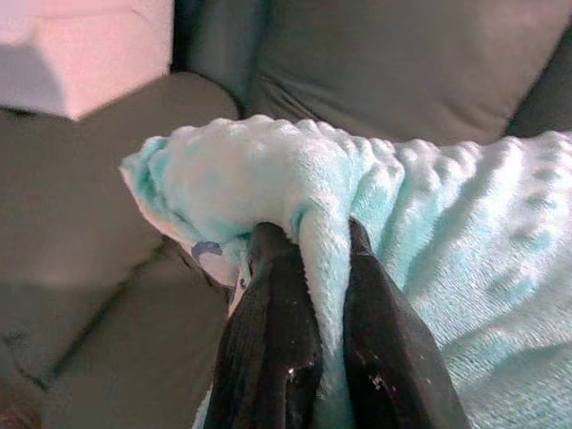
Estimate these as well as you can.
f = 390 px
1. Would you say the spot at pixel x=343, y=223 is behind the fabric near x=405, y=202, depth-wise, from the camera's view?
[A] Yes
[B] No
[B] No
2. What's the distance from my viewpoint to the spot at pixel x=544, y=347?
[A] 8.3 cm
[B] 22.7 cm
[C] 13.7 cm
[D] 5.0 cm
[A] 8.3 cm
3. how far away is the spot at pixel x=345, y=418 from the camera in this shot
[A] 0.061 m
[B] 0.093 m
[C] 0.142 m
[A] 0.061 m
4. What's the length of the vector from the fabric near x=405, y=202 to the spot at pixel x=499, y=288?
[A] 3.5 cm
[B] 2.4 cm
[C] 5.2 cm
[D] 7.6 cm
[A] 3.5 cm
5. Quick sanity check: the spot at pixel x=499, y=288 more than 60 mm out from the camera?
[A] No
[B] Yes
[B] Yes
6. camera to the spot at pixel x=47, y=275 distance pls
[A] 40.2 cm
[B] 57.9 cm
[A] 40.2 cm
